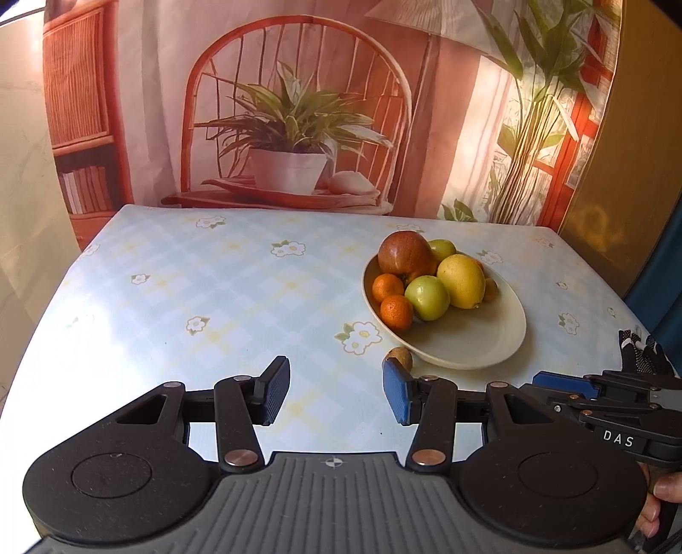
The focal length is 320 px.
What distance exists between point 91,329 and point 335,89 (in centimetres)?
49.7

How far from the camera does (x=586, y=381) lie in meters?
0.19

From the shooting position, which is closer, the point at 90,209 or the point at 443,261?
the point at 443,261

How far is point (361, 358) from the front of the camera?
29.1 centimetres

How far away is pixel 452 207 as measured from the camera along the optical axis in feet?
2.16

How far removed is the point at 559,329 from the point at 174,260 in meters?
0.51

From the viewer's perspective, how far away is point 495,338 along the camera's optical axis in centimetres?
31.9

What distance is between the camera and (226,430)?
69 millimetres

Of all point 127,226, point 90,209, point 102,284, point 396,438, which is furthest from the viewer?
point 90,209

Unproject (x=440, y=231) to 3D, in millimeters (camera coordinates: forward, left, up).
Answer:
(505, -176, 95)

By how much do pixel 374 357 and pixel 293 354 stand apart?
0.08 metres

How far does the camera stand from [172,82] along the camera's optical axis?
407mm

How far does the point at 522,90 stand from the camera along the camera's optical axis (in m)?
0.47

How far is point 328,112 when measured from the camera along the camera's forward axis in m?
0.49

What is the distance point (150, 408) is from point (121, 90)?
591mm

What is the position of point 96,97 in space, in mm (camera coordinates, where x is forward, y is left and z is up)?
(379, 435, 349)

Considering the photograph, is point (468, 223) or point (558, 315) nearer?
point (558, 315)

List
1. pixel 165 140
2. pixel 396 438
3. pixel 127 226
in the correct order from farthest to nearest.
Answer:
pixel 165 140, pixel 127 226, pixel 396 438

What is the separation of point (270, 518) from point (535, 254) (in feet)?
1.95

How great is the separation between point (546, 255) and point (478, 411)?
543 mm

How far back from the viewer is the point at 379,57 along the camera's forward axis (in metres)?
0.42

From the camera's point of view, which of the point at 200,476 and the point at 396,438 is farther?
the point at 396,438

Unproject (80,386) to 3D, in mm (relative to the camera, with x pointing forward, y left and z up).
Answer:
(215, 236, -91)
